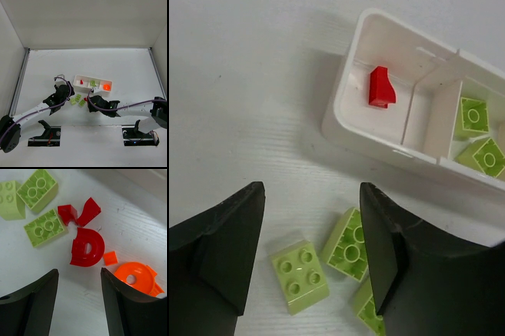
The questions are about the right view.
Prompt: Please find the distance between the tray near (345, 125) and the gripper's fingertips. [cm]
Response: 6.4 centimetres

